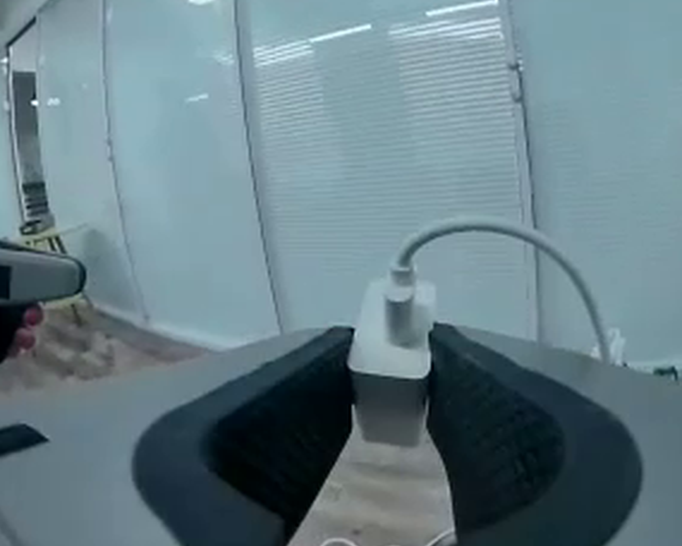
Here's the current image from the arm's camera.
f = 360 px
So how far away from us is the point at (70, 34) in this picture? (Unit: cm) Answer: I'd estimate 195.7 cm.
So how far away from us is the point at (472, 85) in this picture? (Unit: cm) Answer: I'd estimate 103.4 cm.
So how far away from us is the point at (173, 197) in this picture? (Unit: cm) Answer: I'd estimate 187.9 cm.
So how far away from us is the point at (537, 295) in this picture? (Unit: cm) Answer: I'd estimate 122.5 cm.
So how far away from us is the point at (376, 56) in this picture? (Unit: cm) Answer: I'd estimate 113.5 cm.
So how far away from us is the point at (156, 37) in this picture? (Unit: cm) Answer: I'd estimate 157.7 cm.
